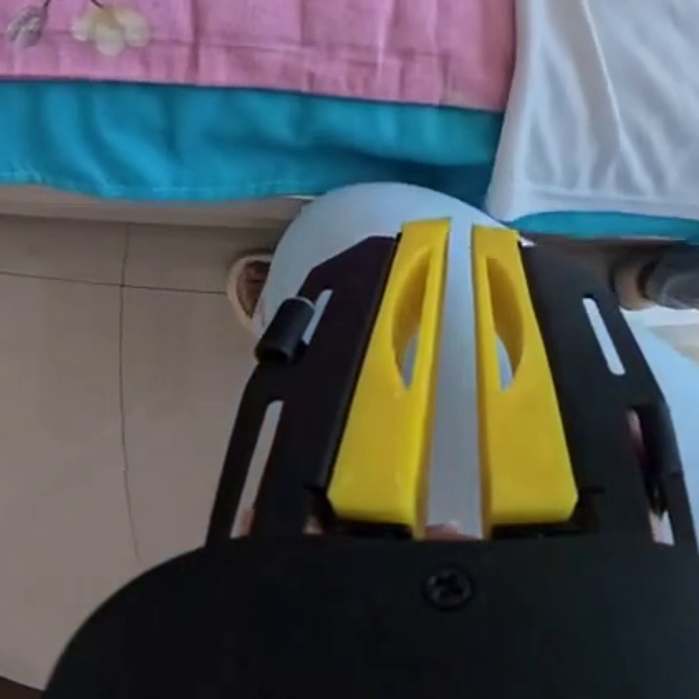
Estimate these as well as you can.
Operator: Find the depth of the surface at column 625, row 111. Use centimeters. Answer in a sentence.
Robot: From where the picture was taken, the surface at column 625, row 111 is about 25.9 centimetres away.
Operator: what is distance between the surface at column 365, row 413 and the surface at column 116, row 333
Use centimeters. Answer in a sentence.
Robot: distance from the surface at column 365, row 413 to the surface at column 116, row 333 is roughly 87.7 centimetres
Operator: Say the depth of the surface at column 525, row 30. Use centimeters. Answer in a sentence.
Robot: The surface at column 525, row 30 lies at roughly 22.9 centimetres from the camera.
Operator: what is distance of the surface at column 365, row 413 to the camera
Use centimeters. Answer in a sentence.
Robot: The range from the camera to the surface at column 365, row 413 is 7.9 centimetres.
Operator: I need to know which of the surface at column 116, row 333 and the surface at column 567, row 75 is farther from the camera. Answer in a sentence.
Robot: Of the two, the surface at column 116, row 333 and the surface at column 567, row 75, the farther is the surface at column 116, row 333.
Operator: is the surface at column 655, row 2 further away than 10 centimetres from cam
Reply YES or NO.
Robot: YES
